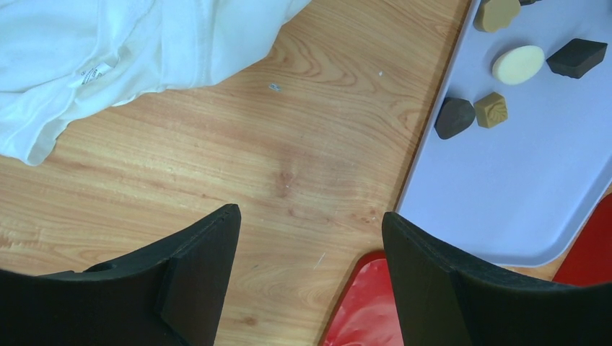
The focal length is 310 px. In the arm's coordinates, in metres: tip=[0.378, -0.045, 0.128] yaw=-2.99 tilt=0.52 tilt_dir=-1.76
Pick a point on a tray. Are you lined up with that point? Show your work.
Tray: at (519, 187)
Where the gripper would land: (285, 145)
Offset right in the image ≈ 0.237 m
Offset up in the image ≈ -0.051 m
Image right, in the arm's axes = (cos(yaw), sin(yaw)) = (cos(-2.99), sin(-2.99)) = (-0.989, -0.151)
Image up, in the arm's axes = (-sin(yaw), cos(yaw)) = (0.151, -0.989)
Move = offset right × image right + offset up × image up = 0.237 × (-0.989, -0.151) + (-0.051) × (0.151, -0.989) = (-0.242, 0.015) m
New position = tip + move = (0.378, -0.045) + (-0.242, 0.015) = (0.136, -0.030) m
Length of the move = √((-0.242)² + 0.015²) = 0.242 m
Lined up (within 0.02 m)? 0.242 ≥ 0.02, so no
